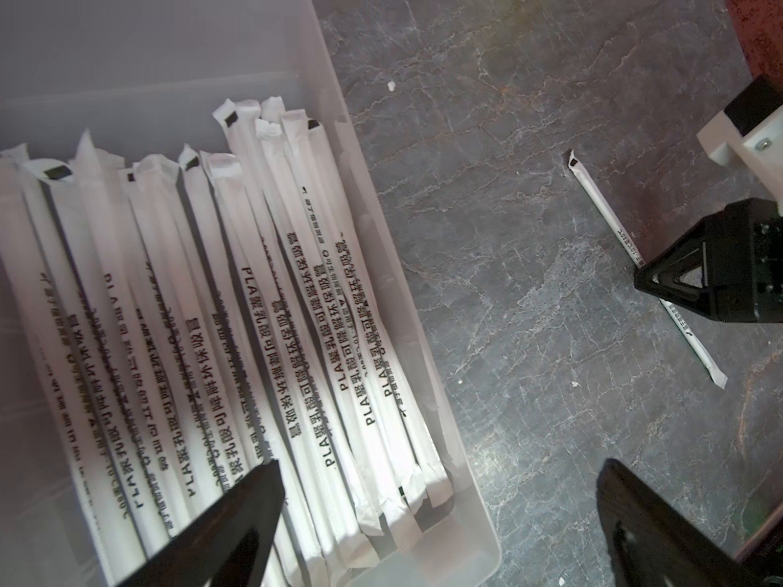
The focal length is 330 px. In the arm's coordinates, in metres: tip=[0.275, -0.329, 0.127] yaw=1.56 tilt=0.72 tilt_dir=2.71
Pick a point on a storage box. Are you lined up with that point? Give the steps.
Storage box: at (128, 70)
Spot straight below the gripper: (377, 415)
Gap right in the picture ~ -0.137 m
Gap up in the picture ~ 0.174 m
Picture right, in the arm's axes = (cos(yaw), sin(yaw)) = (cos(1.56), sin(1.56)) = (0.011, 1.000)
Picture up, in the arm's axes = (-sin(yaw), cos(yaw)) = (-1.000, 0.011)
Move = gap right * picture right + gap up * picture up = -0.137 * (0.011, 1.000) + 0.174 * (-1.000, 0.011) = (-0.176, -0.135) m
New position = tip + move = (0.275, -0.329) + (-0.176, -0.135) = (0.099, -0.464) m
Distance to move = sqrt((-0.176)**2 + (-0.135)**2) = 0.222 m
Lined up (within 0.02 m)? 0.222 >= 0.02, so no
